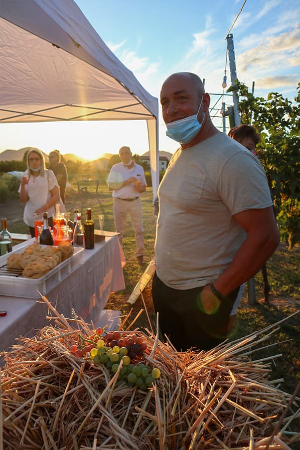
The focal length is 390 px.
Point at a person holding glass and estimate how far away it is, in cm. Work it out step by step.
Location: (38, 189)
Edge pixels: (34, 236), (37, 148)
Size in the image = sqrt((37 - 34)^2 + (236 - 148)^2) = 88 px
Real size: about 80.1 cm
Depth = focal length * real size / size in the image = 390 * 80.1 / 88 = 355.0 cm
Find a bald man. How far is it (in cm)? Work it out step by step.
Location: (206, 220)
Edge pixels: (198, 76), (206, 347)
Size in the image = sqrt((206 - 198)^2 + (347 - 76)^2) = 271 px
Real size: about 114.4 cm
Depth = focal length * real size / size in the image = 390 * 114.4 / 271 = 164.6 cm
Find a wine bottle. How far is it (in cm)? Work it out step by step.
Location: (89, 231)
Edge pixels: (89, 208), (89, 249)
Size in the image = 249 - 208 = 41 px
Real size: about 28.5 cm
Depth = focal length * real size / size in the image = 390 * 28.5 / 41 = 271.1 cm
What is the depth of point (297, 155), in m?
3.901
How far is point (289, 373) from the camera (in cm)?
254.6
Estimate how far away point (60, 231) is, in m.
2.586
